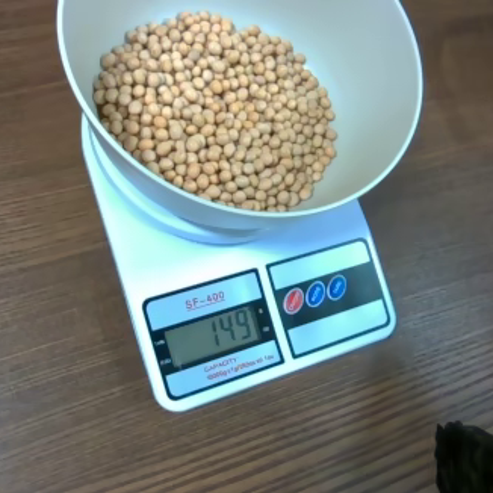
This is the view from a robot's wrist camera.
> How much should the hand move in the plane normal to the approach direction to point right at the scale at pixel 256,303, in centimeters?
right: 1.9 / down: 6.4
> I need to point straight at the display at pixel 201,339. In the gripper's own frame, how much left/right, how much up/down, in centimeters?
left: 1.0 / down: 7.6
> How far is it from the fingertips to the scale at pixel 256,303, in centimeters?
18.1
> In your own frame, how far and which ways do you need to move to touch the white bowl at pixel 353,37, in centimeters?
right: 7.1 / up: 7.1 / forward: 22.3
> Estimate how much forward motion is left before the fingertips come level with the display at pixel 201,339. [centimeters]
15.2
